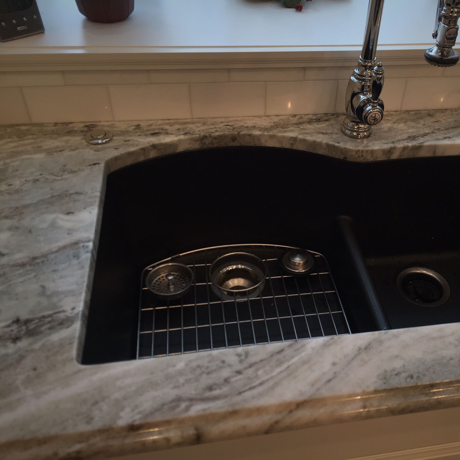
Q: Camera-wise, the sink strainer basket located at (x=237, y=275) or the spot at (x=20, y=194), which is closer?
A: The spot at (x=20, y=194).
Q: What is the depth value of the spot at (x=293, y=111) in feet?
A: Around 4.6 feet.
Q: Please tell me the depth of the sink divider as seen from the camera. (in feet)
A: Around 4.3 feet.
